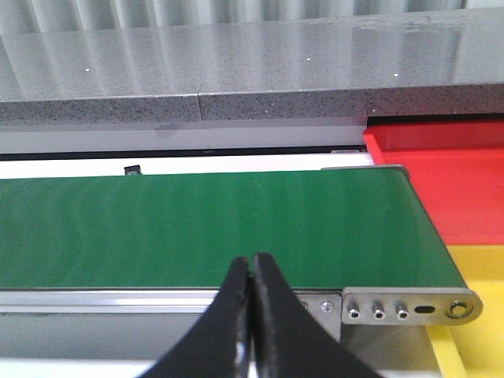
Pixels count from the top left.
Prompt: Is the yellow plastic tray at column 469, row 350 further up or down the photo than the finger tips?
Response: down

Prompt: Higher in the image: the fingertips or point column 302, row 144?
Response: point column 302, row 144

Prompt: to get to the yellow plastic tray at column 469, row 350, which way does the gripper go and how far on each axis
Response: 0.148 m to the right, 0.133 m down, 0.114 m forward

